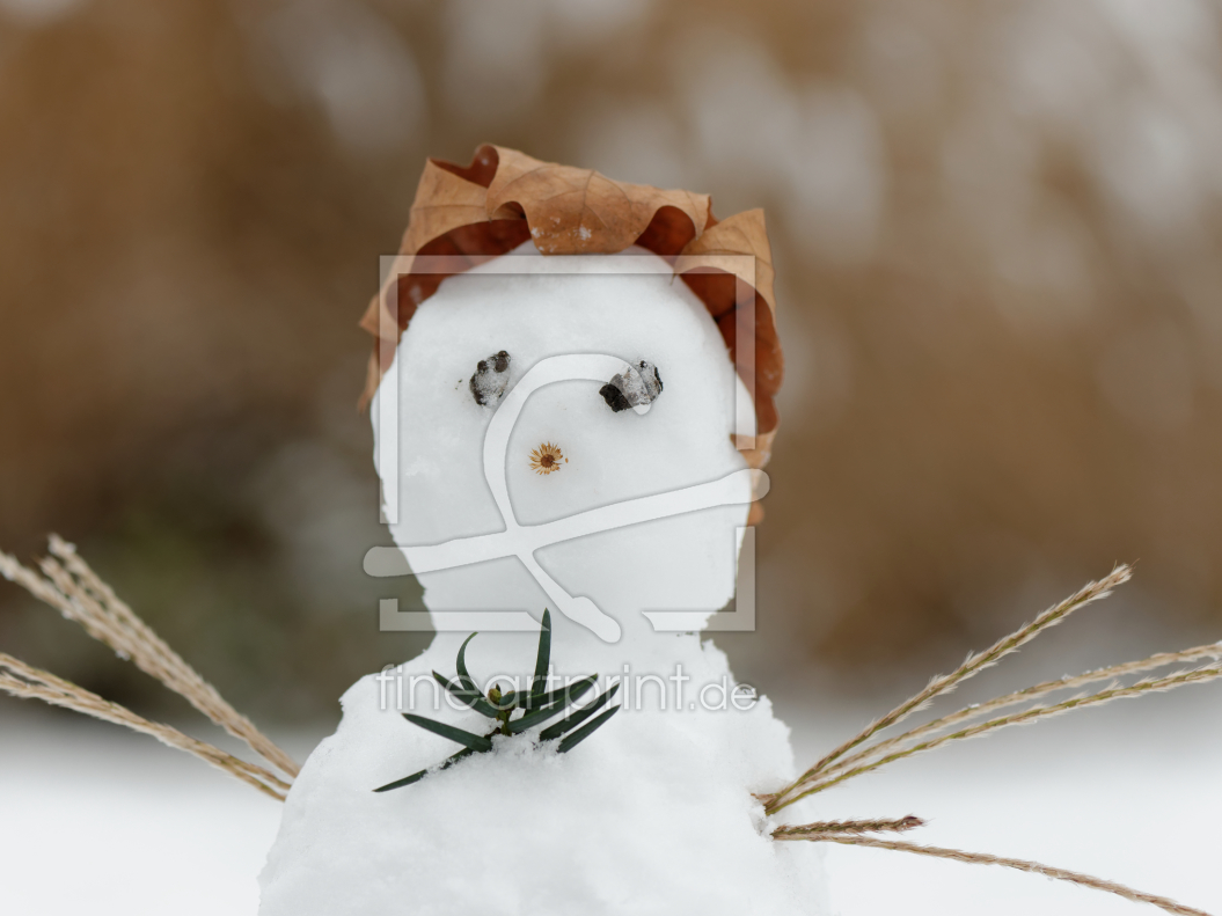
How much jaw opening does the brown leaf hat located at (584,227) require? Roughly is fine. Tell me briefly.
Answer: Around 108 mm across.
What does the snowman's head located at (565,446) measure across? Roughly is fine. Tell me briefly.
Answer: About 112 mm.
